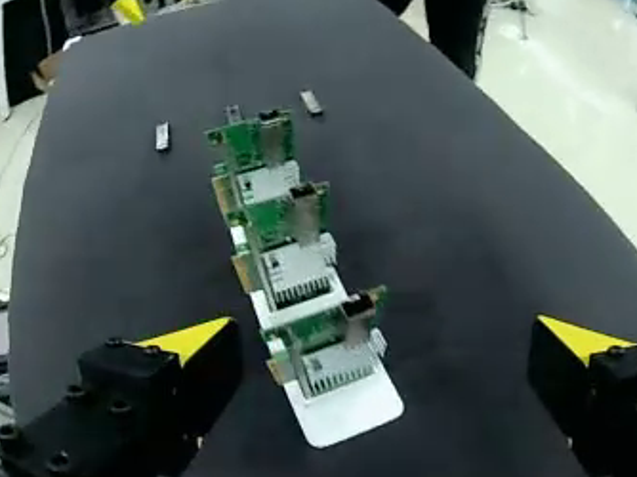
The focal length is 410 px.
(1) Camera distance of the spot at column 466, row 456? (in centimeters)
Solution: Around 26.6 cm.
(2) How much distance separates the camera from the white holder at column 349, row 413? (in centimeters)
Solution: Its depth is about 29.6 cm.
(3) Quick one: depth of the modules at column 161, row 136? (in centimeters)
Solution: It's roughly 48.9 cm from the lens.
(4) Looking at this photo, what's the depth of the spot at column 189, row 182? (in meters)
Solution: That's 0.447 m.
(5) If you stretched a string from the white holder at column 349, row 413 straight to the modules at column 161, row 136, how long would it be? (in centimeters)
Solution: That's roughly 39.8 cm.
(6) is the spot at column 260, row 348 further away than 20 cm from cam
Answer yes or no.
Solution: yes
